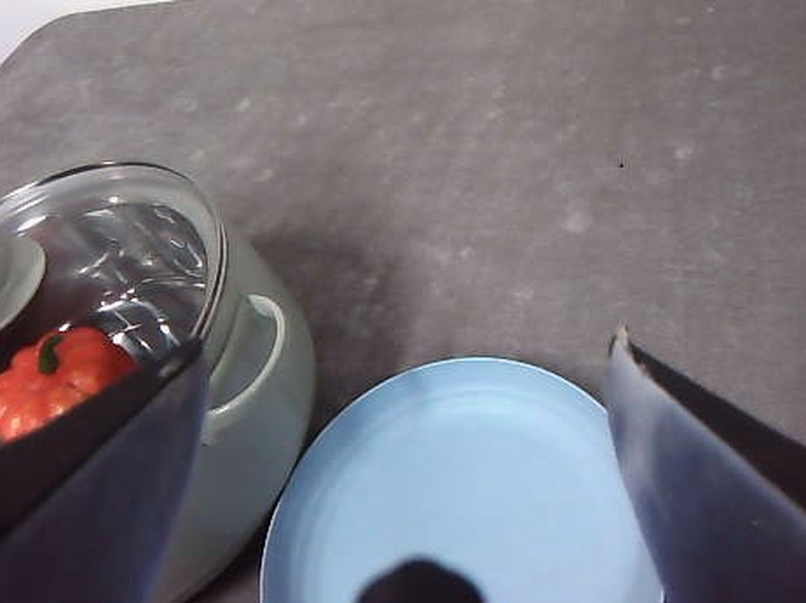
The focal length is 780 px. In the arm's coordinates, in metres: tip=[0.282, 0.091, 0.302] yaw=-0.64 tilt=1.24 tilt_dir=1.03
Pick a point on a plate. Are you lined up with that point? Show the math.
Plate: at (464, 487)
Spot straight below the gripper: below the picture
Offset right in the picture ~ -0.046 m
Offset up in the picture ~ 0.133 m
Picture right, in the arm's axes = (cos(yaw), sin(yaw)) = (cos(-0.64), sin(-0.64)) = (0.802, -0.597)
Picture up, in the arm's axes = (-sin(yaw), cos(yaw)) = (0.597, 0.802)
Move = offset right * picture right + offset up * picture up = -0.046 * (0.802, -0.597) + 0.133 * (0.597, 0.802) = (0.043, 0.134) m
Goal = tip + move = (0.282, 0.091) + (0.043, 0.134) = (0.325, 0.225) m
Distance to move = sqrt(0.043**2 + 0.134**2) = 0.141 m
Lined up (within 0.02 m)? 0.141 >= 0.02, so no
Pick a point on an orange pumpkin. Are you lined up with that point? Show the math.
Orange pumpkin: at (53, 380)
Spot straight below the gripper: below the picture
Offset right in the picture ~ -0.250 m
Offset up in the picture ~ 0.174 m
Picture right, in the arm's axes = (cos(yaw), sin(yaw)) = (cos(-0.64), sin(-0.64)) = (0.802, -0.597)
Picture up, in the arm's axes = (-sin(yaw), cos(yaw)) = (0.597, 0.802)
Move = offset right * picture right + offset up * picture up = -0.250 * (0.802, -0.597) + 0.174 * (0.597, 0.802) = (-0.097, 0.289) m
Goal = tip + move = (0.282, 0.091) + (-0.097, 0.289) = (0.185, 0.380) m
Distance to move = sqrt((-0.097)**2 + 0.289**2) = 0.305 m
Lined up (within 0.02 m)? 0.305 >= 0.02, so no
